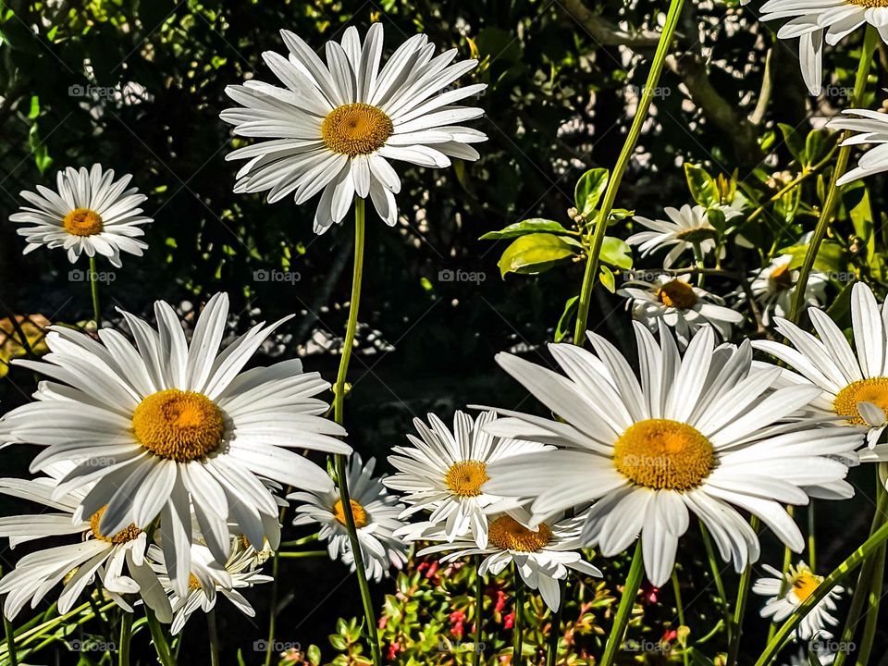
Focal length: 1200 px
Query: Please work out how wide the daisy flower at (667, 447) is.
Result: Best guess: 2.9 inches.
Query: What's the physical length of the yellow disc floret at (664, 455)?
Result: Around 0.8 inches long.
Query: Which has more distance from the camera: the yellow disc floret at (664, 455) or the green leaf at (526, 229)?
Result: The green leaf is further.
